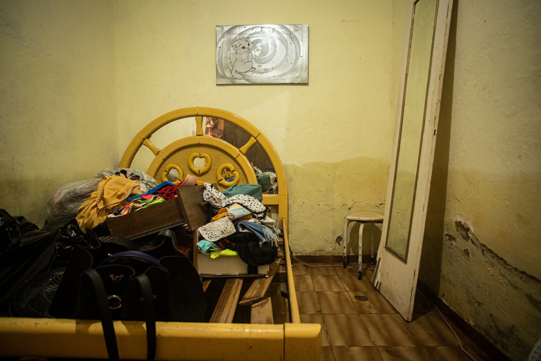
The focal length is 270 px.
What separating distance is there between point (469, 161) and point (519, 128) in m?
0.37

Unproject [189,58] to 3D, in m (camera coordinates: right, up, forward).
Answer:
(-0.81, 1.23, 2.74)

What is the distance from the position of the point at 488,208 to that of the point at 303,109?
1755mm

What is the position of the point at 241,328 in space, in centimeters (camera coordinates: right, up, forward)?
(-8, -41, 75)

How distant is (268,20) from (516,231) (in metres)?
2.59

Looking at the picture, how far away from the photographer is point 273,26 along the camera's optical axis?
2.69 m

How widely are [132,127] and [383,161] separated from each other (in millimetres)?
2603

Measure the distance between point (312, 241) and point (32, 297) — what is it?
7.49 feet

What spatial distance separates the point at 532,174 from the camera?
4.14 feet

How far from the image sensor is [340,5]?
2.68 meters

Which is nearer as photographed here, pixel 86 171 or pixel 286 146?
pixel 86 171

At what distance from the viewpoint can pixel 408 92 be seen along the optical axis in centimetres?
220

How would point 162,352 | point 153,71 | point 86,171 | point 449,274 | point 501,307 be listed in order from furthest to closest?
point 153,71
point 86,171
point 449,274
point 501,307
point 162,352

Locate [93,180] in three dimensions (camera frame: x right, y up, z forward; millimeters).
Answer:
(-1235, -2, 1905)

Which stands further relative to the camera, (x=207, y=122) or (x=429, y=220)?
(x=207, y=122)

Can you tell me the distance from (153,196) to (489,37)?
2212mm

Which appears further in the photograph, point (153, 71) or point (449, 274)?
point (153, 71)

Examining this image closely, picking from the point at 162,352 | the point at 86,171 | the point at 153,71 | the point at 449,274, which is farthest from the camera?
the point at 153,71

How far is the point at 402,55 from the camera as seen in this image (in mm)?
2342

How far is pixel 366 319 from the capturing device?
70.4 inches

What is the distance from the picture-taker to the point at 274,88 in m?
2.74

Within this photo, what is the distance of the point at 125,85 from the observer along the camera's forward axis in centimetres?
277

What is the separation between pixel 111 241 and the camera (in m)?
1.08
